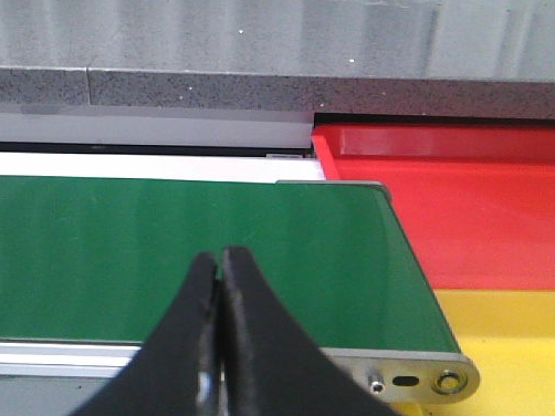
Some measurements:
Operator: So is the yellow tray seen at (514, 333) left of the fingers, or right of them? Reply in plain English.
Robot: To line up with the yellow tray seen at (514, 333), the gripper must shift right.
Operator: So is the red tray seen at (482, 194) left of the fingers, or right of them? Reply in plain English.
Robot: To line up with the red tray seen at (482, 194), the gripper must shift right.
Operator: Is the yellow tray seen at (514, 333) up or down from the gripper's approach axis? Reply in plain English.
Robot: In the gripper's frame, pointing straight at the yellow tray seen at (514, 333) requires the gripper to move down.
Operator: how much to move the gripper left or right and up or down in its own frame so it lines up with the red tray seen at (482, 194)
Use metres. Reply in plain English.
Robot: To center the red tray seen at (482, 194) on the tool axis, the gripper moves 0.238 metres to the right and 0.143 metres down.
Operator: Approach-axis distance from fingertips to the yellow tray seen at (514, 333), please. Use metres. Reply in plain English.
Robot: The axial distance from the jaws to the yellow tray seen at (514, 333) is 0.173 metres.
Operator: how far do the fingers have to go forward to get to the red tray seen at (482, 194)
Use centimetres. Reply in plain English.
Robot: In the pointing direction, the distance still to close between the jaws and the red tray seen at (482, 194) is 34.1 centimetres.
